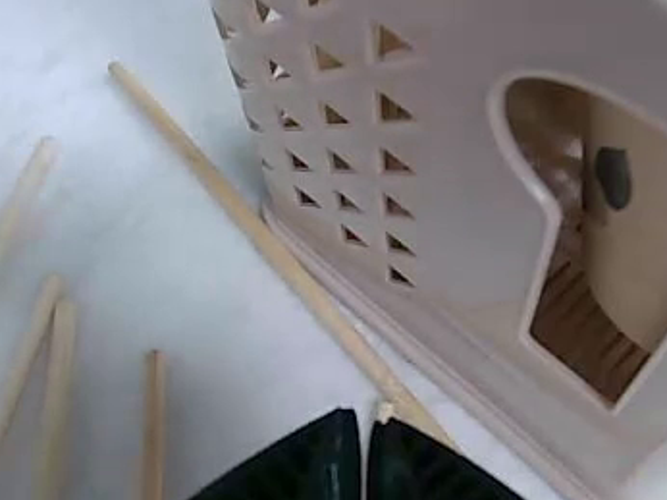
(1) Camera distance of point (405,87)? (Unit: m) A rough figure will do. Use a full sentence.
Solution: Along the camera's viewing axis, point (405,87) is 0.14 m out.
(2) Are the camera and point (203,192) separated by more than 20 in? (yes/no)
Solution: No
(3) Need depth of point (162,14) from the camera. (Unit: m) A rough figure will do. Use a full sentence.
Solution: The depth of point (162,14) is 0.29 m.
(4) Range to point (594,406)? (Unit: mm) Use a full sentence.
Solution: Seen from the camera, point (594,406) lies at a depth of 165 mm.
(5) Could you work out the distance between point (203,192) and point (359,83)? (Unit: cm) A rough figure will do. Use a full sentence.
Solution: The real-world distance between point (203,192) and point (359,83) is approximately 12 cm.
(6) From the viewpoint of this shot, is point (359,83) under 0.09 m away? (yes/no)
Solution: No
